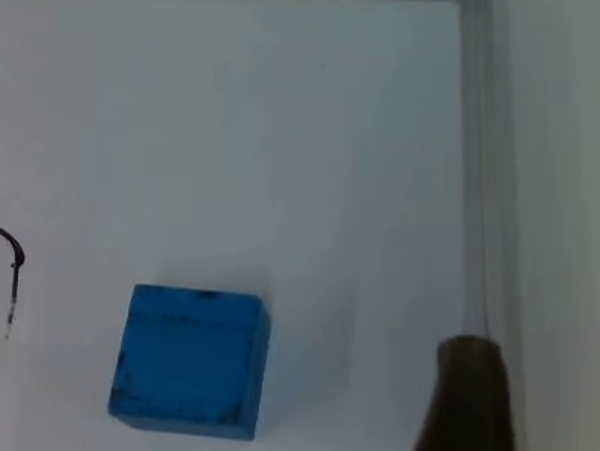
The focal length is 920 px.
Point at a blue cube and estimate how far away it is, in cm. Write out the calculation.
Position in the image: (190, 359)
Edges: (181, 431), (198, 290)
Span in the image = √((198 - 181)² + (431 - 290)²) = 142 px
Physical span ≈ 5.3 cm
Distance from the camera = focal length · physical span / span in the image = 920 · 5.3 / 142 = 34.3 cm
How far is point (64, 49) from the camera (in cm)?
46.7
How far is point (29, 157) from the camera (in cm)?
44.1
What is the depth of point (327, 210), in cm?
43.0
